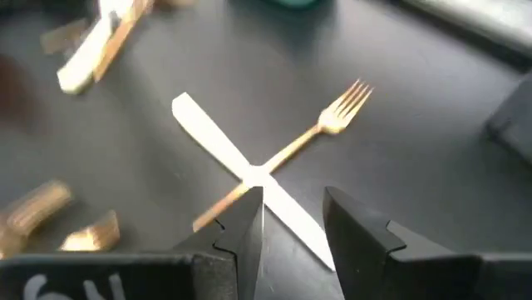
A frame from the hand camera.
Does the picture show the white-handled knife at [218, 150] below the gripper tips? No.
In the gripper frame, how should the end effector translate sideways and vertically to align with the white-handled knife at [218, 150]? The in-plane displacement from the gripper axis to the white-handled knife at [218, 150] amounts to 63 mm to the left and 39 mm down.
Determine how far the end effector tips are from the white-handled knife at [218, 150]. The fingertips are 176 mm from the white-handled knife at [218, 150].
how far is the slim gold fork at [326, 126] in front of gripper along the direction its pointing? 179 mm along the approach axis.
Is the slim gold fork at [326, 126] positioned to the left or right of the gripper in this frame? Confirmed: right.
